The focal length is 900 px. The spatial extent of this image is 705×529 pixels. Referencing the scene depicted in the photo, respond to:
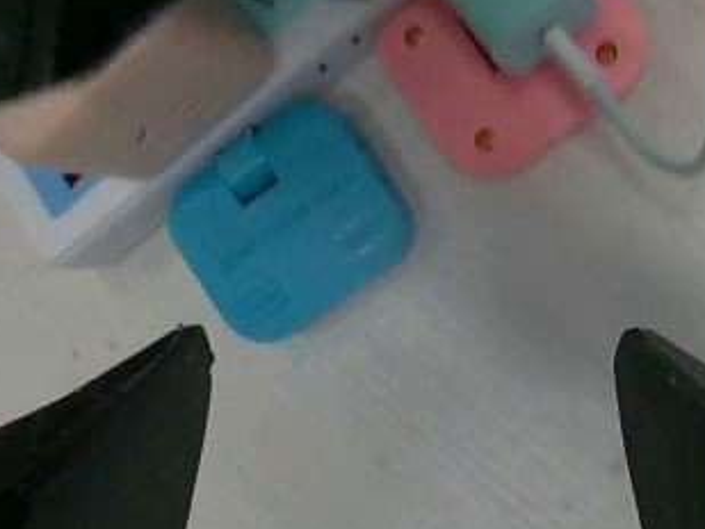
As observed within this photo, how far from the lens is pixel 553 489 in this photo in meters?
0.26

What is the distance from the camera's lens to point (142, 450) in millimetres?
116

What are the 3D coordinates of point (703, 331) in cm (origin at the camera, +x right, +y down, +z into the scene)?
(9.8, 1.9, 24.3)

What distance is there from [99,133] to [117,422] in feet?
0.44

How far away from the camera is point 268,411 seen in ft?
0.95

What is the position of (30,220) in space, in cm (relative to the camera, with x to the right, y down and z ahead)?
(-9.9, -1.4, 28.6)

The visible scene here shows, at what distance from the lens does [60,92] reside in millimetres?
209

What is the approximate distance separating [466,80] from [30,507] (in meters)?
0.19

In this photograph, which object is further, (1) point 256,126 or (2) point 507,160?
(1) point 256,126

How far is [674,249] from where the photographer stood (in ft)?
0.81

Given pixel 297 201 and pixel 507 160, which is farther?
pixel 297 201

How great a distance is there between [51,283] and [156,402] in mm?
212

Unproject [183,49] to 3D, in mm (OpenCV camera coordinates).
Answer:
(-40, -52, 217)

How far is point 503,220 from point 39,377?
172mm

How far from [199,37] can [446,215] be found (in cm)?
9.1

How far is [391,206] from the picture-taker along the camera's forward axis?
25.8 centimetres

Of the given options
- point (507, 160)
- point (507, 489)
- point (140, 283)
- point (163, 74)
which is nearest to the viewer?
point (163, 74)

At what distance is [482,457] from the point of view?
0.872 ft

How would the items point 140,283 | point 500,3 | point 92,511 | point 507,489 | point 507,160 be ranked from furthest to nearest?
point 140,283 → point 507,489 → point 507,160 → point 500,3 → point 92,511

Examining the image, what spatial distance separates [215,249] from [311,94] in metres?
0.06

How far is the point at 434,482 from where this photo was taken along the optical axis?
27.1 centimetres

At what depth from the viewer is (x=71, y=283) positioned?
316mm
